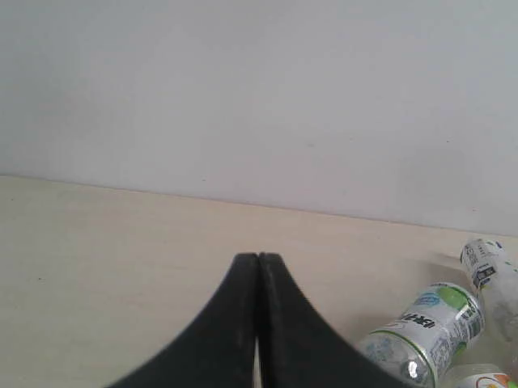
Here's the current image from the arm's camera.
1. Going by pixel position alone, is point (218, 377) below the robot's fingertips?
Yes.
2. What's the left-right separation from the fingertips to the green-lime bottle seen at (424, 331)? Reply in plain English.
The side offset from the fingertips to the green-lime bottle seen at (424, 331) works out to 15.1cm right.
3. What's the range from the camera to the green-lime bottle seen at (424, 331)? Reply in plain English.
In this image, the depth of the green-lime bottle seen at (424, 331) is roughly 36.7cm.
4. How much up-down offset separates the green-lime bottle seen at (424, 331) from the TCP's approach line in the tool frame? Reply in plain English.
In the gripper frame, the vertical correction needed to align with the green-lime bottle seen at (424, 331) is 19.0cm down.
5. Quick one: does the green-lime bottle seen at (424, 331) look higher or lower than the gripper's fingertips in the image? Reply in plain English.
The green-lime bottle seen at (424, 331) is lower in the image.
